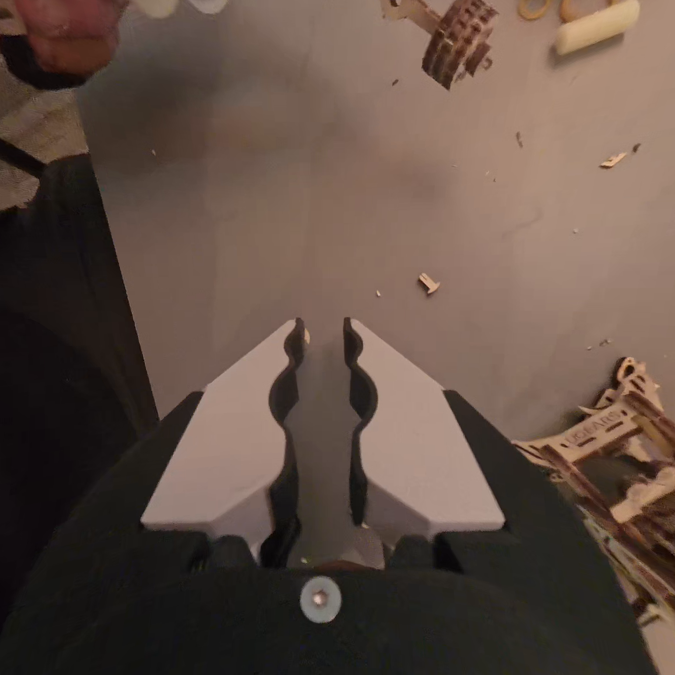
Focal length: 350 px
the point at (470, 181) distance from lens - 16.3 cm.
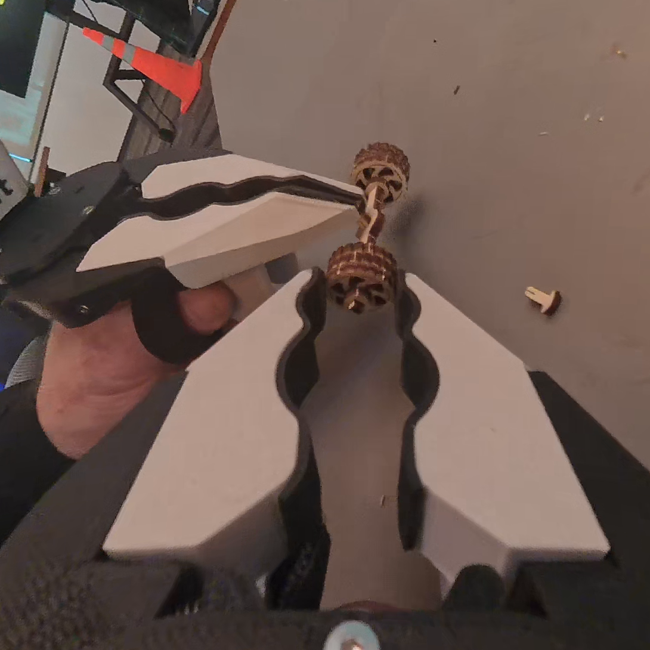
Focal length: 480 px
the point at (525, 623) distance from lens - 5.1 cm.
